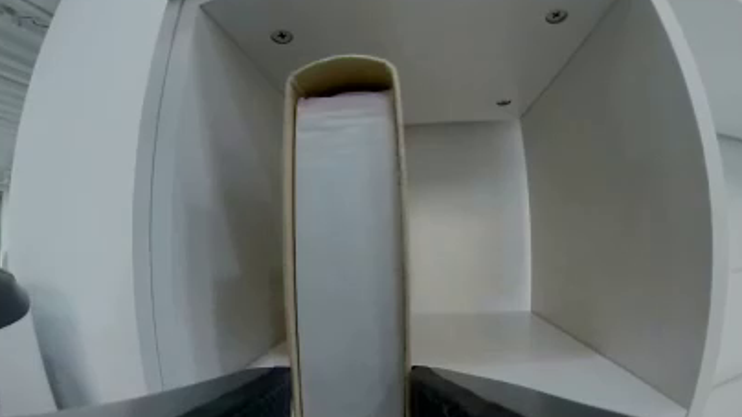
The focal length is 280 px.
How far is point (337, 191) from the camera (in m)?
0.102
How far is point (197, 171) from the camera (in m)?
0.137
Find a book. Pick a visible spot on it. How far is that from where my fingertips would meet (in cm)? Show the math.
Where the fingertips would meet: pixel (339, 363), depth ≈ 10.7 cm
Book: pixel (348, 261), depth ≈ 10.0 cm
Ahead = object depth − fingertip depth = 10.0 − 10.7 = -0.7 cm
Right of the fingertips ≈ 0.4 cm
Down from the fingertips ≈ -4.3 cm
Distance = √(ahead² + right² + down²) = √((-0.7)² + 0.4² + (-4.3)²) = 4.4 cm
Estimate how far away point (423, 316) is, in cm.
30.4
